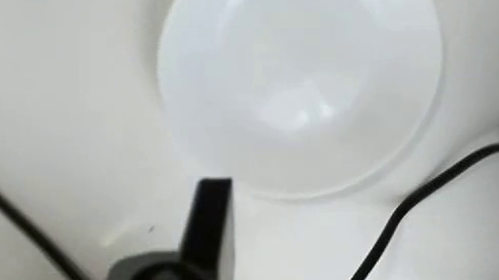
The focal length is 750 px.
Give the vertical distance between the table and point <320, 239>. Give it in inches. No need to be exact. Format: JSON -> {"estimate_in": 0}
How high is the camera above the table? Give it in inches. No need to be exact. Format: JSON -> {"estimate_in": 17}
